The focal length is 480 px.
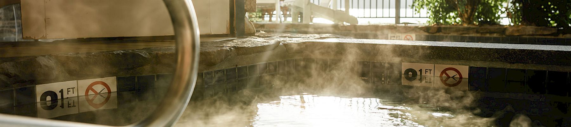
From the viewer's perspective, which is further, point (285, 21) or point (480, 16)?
point (285, 21)

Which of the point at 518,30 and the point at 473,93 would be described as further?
the point at 518,30

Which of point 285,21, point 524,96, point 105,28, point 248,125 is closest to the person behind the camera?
point 248,125

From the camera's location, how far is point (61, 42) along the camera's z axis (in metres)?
3.25

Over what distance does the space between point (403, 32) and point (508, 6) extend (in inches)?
56.4

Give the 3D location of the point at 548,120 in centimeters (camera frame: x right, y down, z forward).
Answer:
(118, 25, 213)

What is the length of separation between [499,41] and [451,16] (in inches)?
48.9

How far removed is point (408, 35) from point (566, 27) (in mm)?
1856

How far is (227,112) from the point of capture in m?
2.33

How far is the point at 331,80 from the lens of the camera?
340 cm

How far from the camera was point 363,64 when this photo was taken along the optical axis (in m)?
3.42

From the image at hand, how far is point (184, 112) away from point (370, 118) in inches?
34.8

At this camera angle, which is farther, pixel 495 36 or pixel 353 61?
pixel 495 36

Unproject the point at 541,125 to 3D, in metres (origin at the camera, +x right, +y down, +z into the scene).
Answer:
(1.09, 0.26, 2.02)

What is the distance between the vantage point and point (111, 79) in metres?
2.55

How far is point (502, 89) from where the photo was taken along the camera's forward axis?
9.41 feet

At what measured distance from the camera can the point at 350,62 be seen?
11.4 feet

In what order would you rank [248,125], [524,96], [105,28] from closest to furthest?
[248,125], [524,96], [105,28]

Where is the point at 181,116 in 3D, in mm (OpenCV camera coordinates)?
(-478, 244, 2197)

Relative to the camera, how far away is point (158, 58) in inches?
103

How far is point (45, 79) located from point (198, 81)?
0.92 meters

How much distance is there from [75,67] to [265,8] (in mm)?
9016

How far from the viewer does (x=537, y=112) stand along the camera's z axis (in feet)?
7.53
